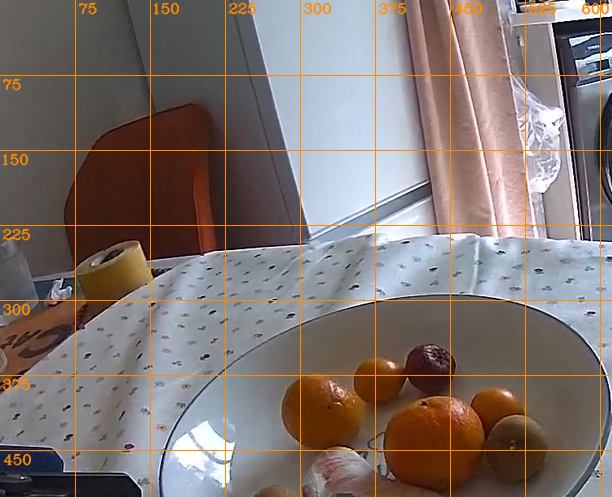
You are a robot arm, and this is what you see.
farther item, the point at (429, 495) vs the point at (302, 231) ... the point at (302, 231)
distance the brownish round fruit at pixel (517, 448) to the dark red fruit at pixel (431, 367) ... 8 centimeters
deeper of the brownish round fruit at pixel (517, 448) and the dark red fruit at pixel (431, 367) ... the dark red fruit
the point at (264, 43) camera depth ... 102 centimeters
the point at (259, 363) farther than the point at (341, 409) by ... 5 centimeters
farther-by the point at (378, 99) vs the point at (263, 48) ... 16 centimeters
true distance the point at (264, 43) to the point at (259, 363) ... 80 centimeters
